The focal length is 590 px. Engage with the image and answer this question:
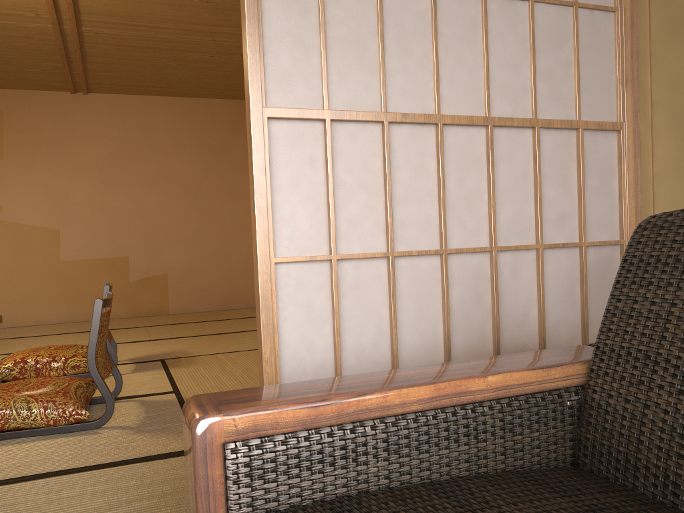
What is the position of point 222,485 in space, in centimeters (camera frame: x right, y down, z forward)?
(-15, 27, 74)

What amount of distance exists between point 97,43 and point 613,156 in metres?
4.12

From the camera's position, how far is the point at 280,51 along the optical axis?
2556 millimetres

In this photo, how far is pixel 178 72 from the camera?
19.3 ft

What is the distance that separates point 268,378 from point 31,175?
6134 mm

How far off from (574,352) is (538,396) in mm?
147

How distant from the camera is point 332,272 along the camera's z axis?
4.06 feet

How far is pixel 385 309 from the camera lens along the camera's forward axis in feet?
8.18

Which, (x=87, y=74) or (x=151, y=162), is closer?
(x=87, y=74)

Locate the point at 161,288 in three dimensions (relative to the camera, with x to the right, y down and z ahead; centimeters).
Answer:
(-208, 23, 680)

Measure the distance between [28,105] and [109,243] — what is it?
1.65 metres

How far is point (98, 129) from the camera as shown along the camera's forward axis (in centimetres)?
653

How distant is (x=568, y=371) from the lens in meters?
0.93

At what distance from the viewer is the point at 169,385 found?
3.24 m

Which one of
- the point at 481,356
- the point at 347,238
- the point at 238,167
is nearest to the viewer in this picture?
the point at 347,238

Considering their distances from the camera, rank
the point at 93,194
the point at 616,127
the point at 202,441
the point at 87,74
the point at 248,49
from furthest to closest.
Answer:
the point at 93,194
the point at 87,74
the point at 616,127
the point at 248,49
the point at 202,441

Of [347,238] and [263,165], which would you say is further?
[347,238]

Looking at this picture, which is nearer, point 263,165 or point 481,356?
point 263,165

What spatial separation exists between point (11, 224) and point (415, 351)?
5356 mm

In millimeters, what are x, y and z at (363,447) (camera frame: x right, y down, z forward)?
(29, 244, 806)

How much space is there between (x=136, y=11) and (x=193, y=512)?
14.5ft

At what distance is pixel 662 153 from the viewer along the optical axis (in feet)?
5.34

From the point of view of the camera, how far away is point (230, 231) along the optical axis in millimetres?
7076
